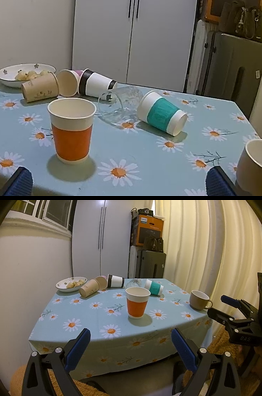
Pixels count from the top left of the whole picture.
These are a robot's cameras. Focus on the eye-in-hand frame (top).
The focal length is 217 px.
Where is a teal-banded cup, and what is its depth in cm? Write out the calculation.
Pixel: (162, 117)
Endpoints: (140, 101), (183, 128)
Size in the image = sqrt((183 - 140)^2 + (128 - 101)^2) = 51 px
Actual size: about 10.5 cm
Distance = focal length * actual size / size in the image = 217 * 10.5 / 51 = 44.7 cm
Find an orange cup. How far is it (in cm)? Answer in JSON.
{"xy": [72, 130], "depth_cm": 30.2}
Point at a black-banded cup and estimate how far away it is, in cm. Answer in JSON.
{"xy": [95, 84], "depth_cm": 56.2}
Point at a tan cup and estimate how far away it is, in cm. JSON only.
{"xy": [40, 87], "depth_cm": 52.0}
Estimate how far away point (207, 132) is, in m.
0.470
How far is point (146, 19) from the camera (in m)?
1.634
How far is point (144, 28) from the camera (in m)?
1.669
